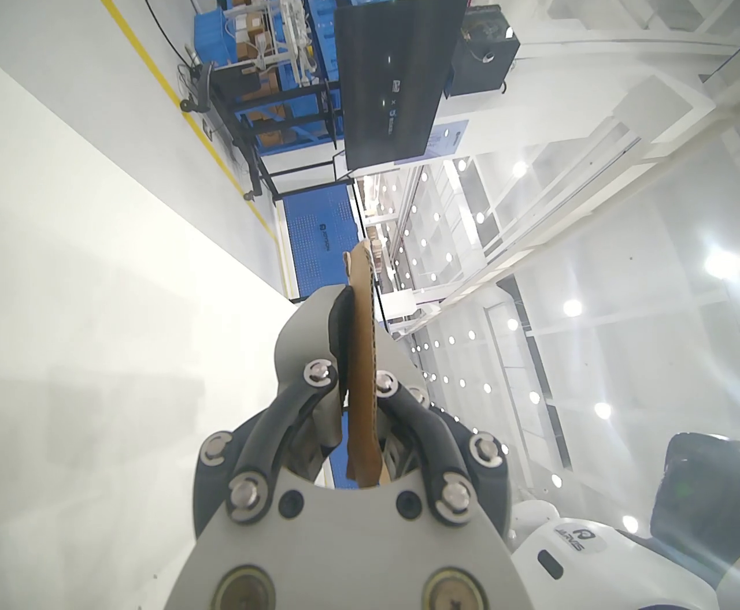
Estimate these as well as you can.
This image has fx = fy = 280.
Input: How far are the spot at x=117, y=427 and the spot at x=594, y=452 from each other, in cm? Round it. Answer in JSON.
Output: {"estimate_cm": 551}
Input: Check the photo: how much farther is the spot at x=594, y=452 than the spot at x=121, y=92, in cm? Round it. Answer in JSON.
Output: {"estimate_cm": 270}
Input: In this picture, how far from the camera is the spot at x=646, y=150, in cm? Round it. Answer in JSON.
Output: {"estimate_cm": 266}
